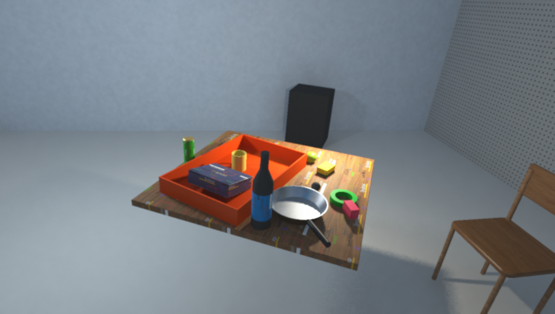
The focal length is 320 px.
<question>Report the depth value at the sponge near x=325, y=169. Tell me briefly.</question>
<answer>Depth: 1.59 m.</answer>
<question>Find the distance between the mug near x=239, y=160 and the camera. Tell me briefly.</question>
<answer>About 1.54 m from the camera.</answer>
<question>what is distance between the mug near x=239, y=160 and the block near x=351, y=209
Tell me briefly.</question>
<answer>0.57 m</answer>
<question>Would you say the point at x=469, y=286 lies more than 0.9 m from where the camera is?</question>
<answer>yes</answer>
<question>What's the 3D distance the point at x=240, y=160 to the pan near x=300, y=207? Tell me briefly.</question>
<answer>Around 0.39 m.</answer>
